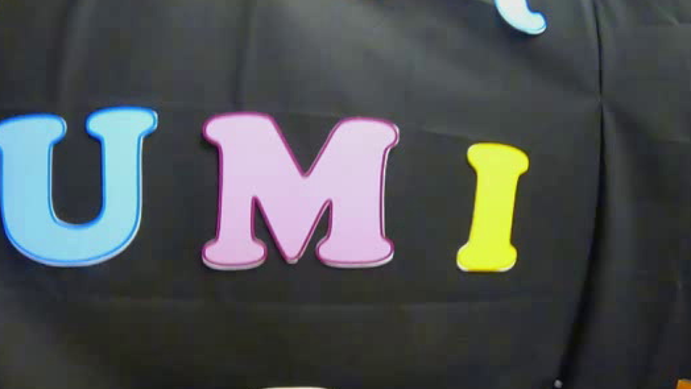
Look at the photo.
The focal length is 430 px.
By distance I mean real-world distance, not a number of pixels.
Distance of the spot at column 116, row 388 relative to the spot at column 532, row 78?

Between the spot at column 532, row 78 and the spot at column 116, row 388, the distance is 111.2 cm.

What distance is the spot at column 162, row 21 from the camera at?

From the lens, the spot at column 162, row 21 is about 66.5 cm away.

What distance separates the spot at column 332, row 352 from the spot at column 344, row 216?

The 3D distance between the spot at column 332, row 352 and the spot at column 344, row 216 comes to 28.6 cm.

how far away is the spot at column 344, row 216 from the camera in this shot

From the lens, the spot at column 344, row 216 is about 73.7 cm away.

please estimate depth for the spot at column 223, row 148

Judging by eye, the spot at column 223, row 148 is 68.9 cm from the camera.

